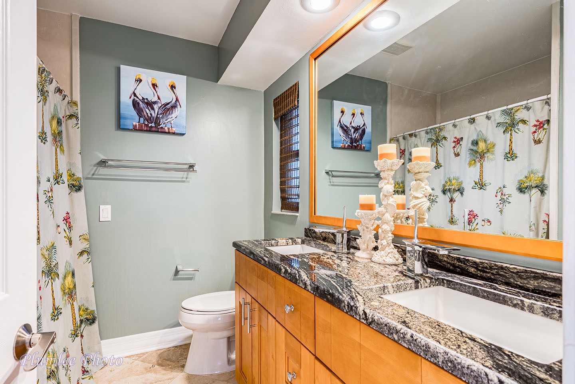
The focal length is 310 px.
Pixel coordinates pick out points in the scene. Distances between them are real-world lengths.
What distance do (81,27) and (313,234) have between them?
7.22ft

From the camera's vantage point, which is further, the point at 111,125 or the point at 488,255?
the point at 111,125

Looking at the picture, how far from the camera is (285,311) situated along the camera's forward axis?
1.20 metres

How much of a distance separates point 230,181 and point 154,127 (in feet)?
2.42

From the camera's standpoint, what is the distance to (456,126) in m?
1.13

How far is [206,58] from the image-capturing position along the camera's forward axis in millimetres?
2623

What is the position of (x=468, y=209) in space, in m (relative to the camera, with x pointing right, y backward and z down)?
(0.63, -1.08, 0.06)

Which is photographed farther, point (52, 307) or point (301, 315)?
point (52, 307)

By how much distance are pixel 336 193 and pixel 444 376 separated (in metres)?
1.28

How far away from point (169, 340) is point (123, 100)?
6.13 feet

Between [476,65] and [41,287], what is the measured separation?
6.33 ft

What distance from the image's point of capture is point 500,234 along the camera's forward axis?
0.98 meters

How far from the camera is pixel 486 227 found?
1.02 m

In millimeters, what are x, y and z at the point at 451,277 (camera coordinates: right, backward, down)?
(540, -1021, 281)

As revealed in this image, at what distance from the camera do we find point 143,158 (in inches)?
94.3

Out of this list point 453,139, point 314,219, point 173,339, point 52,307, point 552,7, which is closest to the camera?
point 552,7

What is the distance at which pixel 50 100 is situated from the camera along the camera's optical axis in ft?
5.37

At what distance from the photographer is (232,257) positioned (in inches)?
106

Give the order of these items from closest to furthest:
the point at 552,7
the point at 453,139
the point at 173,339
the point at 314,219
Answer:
the point at 552,7 < the point at 453,139 < the point at 314,219 < the point at 173,339

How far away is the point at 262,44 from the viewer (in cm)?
199

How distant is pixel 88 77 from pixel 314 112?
1652 millimetres

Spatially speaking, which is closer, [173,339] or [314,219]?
[314,219]

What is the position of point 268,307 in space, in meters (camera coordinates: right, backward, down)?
(-0.09, -1.37, 0.51)
